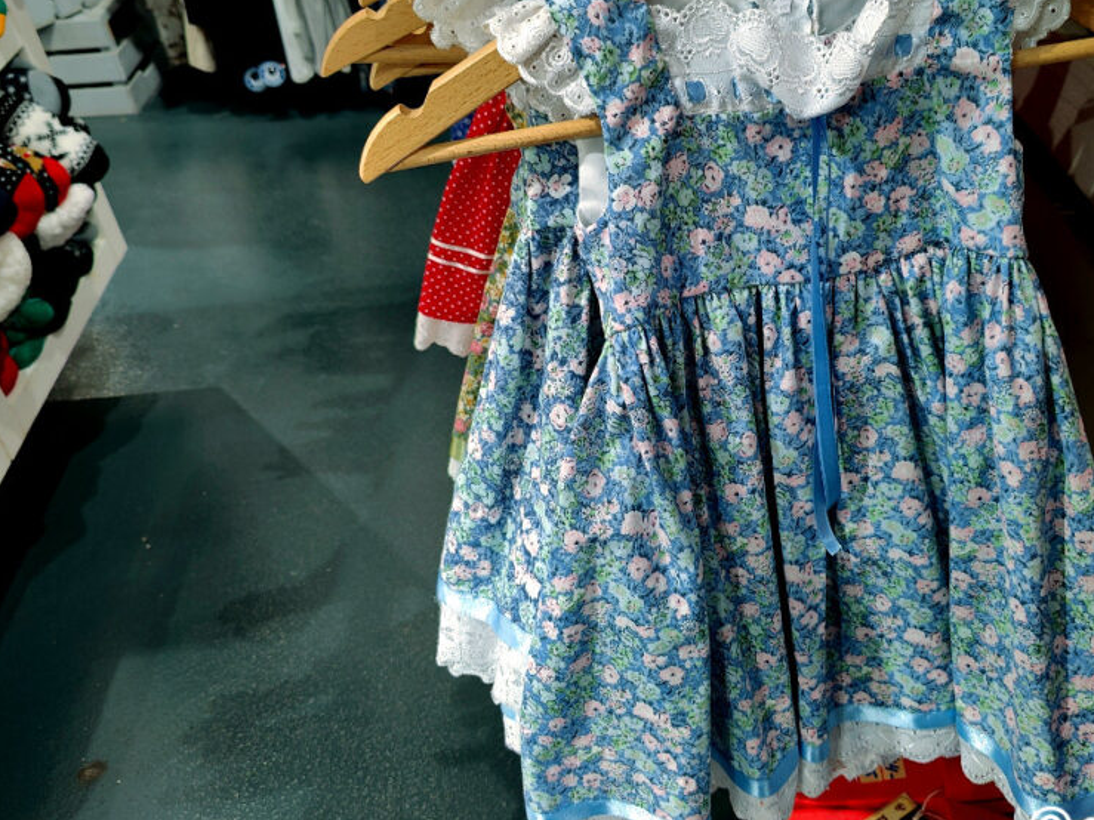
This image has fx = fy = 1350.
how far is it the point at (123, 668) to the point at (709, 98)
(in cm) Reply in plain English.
The point at (123, 668) and the point at (709, 98) sit about 90.7 cm from each other.
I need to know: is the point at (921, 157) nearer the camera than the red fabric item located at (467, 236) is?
yep
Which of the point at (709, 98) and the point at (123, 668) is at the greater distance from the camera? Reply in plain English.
Of the point at (709, 98) and the point at (123, 668), the one with the larger depth is the point at (123, 668).
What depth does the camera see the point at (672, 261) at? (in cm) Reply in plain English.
The point at (672, 261) is at a depth of 74.6 cm.
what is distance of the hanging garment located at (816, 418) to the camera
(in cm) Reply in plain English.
Looking through the camera, the hanging garment located at (816, 418) is about 78.2 cm away.
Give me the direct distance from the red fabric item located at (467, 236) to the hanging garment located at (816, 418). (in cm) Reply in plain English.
Measured in 3D, the distance from the red fabric item located at (467, 236) to the hanging garment located at (816, 418) is 36.1 cm.
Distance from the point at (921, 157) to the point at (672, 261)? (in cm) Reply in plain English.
The Euclidean distance from the point at (672, 261) to the point at (921, 157) measures 15.3 cm.
